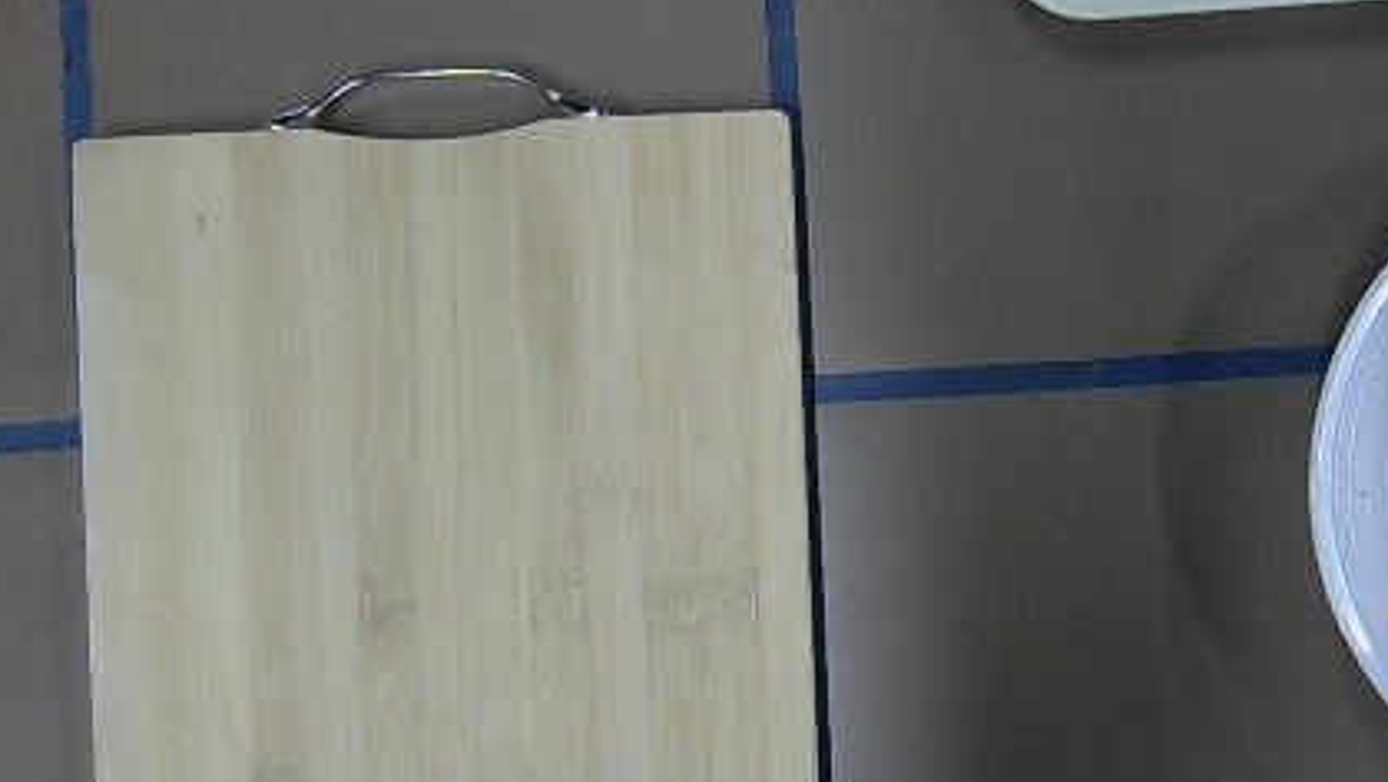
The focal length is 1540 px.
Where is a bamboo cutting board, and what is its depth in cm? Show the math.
Pixel: (442, 594)
Edges: (92, 638), (813, 605)
Span in the image = √((813 − 92)² + (638 − 605)²) = 722 px
Real span ≈ 24.5 cm
Depth = focal length × real span / span in the image = 1540 × 24.5 / 722 = 52.3 cm
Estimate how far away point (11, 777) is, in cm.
52.6
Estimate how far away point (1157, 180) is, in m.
0.524
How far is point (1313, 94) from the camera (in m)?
0.523
